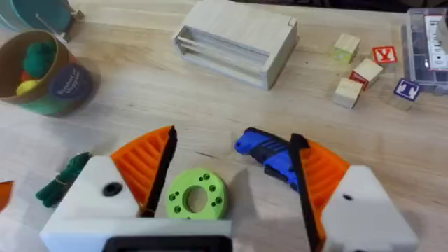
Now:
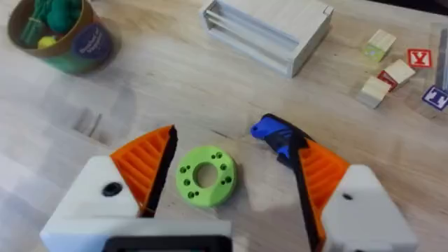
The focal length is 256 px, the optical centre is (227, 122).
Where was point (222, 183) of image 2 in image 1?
[212, 204]
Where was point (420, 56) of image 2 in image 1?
[385, 53]
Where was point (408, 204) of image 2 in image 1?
[400, 198]
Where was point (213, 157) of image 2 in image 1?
[200, 179]
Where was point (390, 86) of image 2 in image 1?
[362, 85]
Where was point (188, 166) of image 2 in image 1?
[177, 193]
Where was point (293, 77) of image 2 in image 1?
[269, 89]
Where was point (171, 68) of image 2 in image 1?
[150, 97]
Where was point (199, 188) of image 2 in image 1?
[190, 213]
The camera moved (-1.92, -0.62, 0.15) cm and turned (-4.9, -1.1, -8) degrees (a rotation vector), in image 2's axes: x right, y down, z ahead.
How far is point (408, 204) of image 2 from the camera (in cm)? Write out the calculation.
In image 1: (400, 198)
Lens distortion: small
With the camera's turn undone = (400, 198) rotated by (4.9, 1.1, 8) degrees = (392, 199)
Disparity in x = 392 - 408 = -16 px
Pixels from centre = 392 - 227 = 165 px
Depth = (focal length · move right - pixels from centre · move ahead) / disparity = (256 · (-1.92) - 165 · 0.15) / (-16) = (-491.52 - 24.75) / (-16) = -516.27 / (-16) = 32.3 cm
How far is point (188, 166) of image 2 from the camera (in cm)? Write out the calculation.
In image 1: (177, 193)
Lens distortion: small
With the camera's turn undone = (177, 193) rotated by (4.9, 1.1, 8) degrees = (175, 163)
Disparity in x = 175 - 188 = -13 px
Pixels from centre = 175 - 227 = -52 px
Depth = (focal length · move right - pixels from centre · move ahead) / disparity = (256 · (-1.92) - (-52) · 0.15) / (-13) = (-491.52 - (-7.8)) / (-13) = -483.72 / (-13) = 37.2 cm
